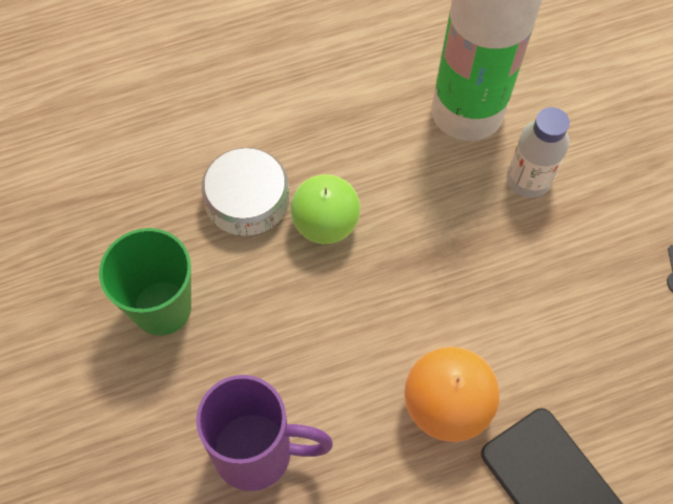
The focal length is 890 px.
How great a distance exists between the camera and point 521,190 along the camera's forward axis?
88.5cm

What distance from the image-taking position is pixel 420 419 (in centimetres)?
74.5

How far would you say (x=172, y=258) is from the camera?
2.619 ft

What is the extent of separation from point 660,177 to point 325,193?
34.6 cm

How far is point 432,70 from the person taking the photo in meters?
0.956

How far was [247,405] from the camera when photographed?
76.1 cm

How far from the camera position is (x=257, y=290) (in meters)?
0.844

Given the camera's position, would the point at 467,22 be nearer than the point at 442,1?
Yes

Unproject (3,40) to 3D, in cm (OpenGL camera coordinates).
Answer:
(-36.9, 23.5, -96.8)

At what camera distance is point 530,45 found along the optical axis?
0.972 meters

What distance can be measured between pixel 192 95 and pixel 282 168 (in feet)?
0.500

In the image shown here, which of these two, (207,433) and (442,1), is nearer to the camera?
(207,433)

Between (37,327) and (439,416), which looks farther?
(37,327)

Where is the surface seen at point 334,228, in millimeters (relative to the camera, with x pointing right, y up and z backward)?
(-2, 22, -823)

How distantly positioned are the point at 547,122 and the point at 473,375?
24.3 centimetres

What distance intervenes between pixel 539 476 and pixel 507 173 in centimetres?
30.1

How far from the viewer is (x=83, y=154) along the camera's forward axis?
906 mm
